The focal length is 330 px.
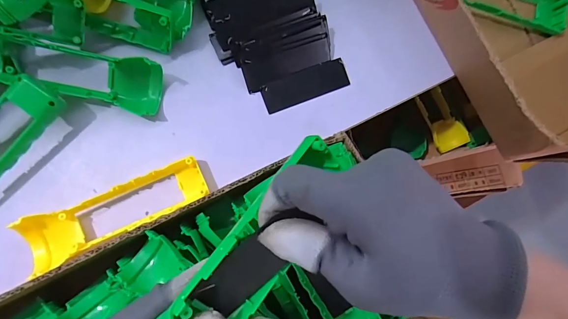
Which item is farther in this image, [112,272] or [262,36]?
[262,36]

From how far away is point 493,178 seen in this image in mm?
583

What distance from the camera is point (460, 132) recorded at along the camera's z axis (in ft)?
1.593

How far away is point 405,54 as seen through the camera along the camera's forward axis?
36.5 centimetres

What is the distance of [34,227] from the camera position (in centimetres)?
29.2

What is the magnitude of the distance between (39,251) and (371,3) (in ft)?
1.352

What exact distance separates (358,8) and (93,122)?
30.0 cm

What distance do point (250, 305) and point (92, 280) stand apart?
0.199 m

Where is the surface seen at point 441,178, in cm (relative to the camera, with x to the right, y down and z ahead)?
(27.6, 3.3, 57.5)

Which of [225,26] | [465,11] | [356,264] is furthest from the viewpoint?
[225,26]

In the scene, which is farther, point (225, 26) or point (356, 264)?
point (225, 26)

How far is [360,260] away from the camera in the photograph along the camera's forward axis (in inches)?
6.20

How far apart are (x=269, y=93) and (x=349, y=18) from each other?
12.6 cm

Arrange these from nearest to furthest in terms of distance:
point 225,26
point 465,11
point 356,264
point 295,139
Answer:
1. point 356,264
2. point 465,11
3. point 225,26
4. point 295,139

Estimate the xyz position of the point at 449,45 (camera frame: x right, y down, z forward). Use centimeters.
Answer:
(17.1, -11.8, 34.1)

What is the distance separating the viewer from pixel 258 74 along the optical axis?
331mm

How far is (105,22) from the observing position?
32.4 cm

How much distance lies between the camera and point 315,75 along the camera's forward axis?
1.126ft

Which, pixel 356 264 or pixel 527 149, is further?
pixel 527 149

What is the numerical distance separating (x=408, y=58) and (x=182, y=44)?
0.798 ft

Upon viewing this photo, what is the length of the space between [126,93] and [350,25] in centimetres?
24.5

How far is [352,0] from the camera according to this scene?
0.359 metres

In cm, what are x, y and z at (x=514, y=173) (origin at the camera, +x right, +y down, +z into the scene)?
(40.2, 2.4, 57.5)
